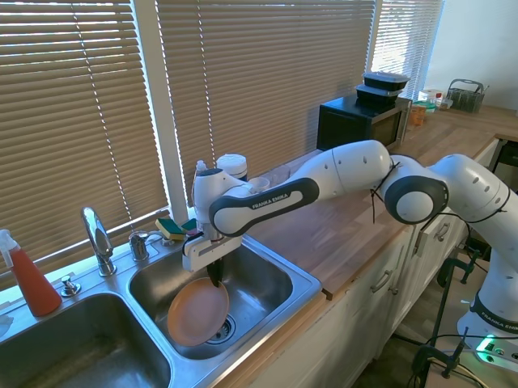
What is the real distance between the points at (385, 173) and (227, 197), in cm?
35.2
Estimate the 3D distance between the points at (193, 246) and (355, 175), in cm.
43.5
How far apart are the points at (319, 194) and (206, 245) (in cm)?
33.8
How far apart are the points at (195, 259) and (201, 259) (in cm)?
2.3
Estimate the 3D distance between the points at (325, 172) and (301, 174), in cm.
5.3
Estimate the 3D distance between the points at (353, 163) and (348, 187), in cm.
5.7
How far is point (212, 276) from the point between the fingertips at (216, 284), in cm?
3.7
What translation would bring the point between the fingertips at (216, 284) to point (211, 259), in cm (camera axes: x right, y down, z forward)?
-0.5, -8.5, -6.6
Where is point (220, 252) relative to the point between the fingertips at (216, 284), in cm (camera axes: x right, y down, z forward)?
1.7, -10.1, -4.4
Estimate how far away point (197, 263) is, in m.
0.85
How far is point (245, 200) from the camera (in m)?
0.72
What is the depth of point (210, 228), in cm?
84.5
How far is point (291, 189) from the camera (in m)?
0.70
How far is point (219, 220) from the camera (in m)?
0.73
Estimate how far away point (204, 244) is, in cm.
85.6
